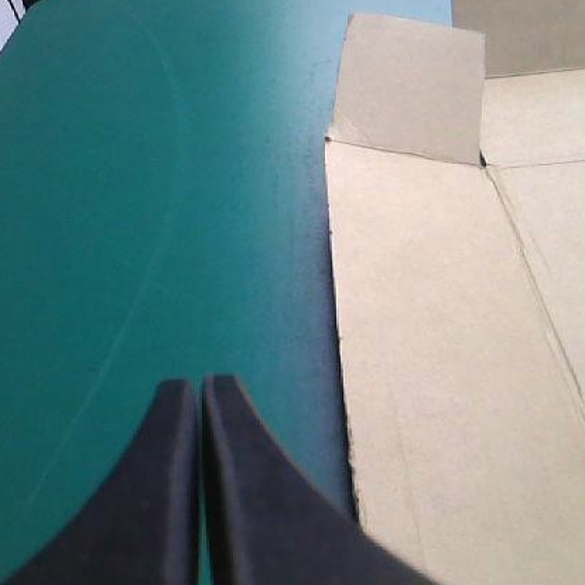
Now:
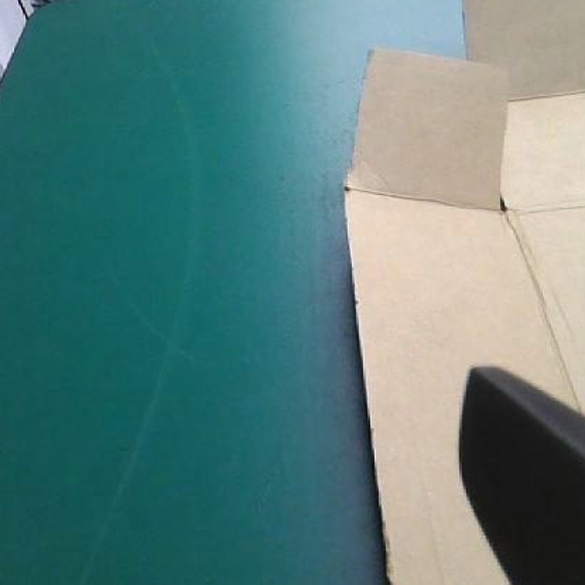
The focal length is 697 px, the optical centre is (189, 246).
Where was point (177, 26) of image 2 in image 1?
[172, 15]
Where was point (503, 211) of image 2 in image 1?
[483, 166]
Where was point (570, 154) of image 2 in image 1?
[549, 119]
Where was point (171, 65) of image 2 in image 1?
[164, 46]
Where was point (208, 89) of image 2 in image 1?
[199, 66]
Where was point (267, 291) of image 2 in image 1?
[246, 233]
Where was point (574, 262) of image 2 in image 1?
[552, 208]
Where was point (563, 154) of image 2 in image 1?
[542, 119]
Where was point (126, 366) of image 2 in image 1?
[99, 298]
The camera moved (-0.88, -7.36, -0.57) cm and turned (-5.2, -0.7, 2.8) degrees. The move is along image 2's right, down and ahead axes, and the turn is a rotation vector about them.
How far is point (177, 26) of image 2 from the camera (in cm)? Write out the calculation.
Match in image 1: (172, 15)
Lens distortion: small
Corrected for the turn = (172, 15) rotated by (5.2, 0.7, -2.8) degrees = (167, -57)
Shift in y = -57 - 26 = -83 px
Pixels from centre = -57 - 246 = -303 px
Depth = (focal length * move down - pixels from centre * move ahead) / shift = (697 * (-7.36) - (-303) * (-0.57)) / (-83) = (-5129.92 - 172.71) / (-83) = -5302.63 / (-83) = 63.9 cm
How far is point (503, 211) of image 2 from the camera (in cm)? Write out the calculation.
Match in image 1: (483, 166)
Lens distortion: small
Corrected for the turn = (483, 166) rotated by (5.2, 0.7, -2.8) degrees = (492, 86)
Shift in y = 86 - 211 = -125 px
Pixels from centre = 86 - 246 = -160 px
Depth = (focal length * move down - pixels from centre * move ahead) / shift = (697 * (-7.36) - (-160) * (-0.57)) / (-125) = (-5129.92 - 91.2) / (-125) = -5221.12 / (-125) = 41.8 cm
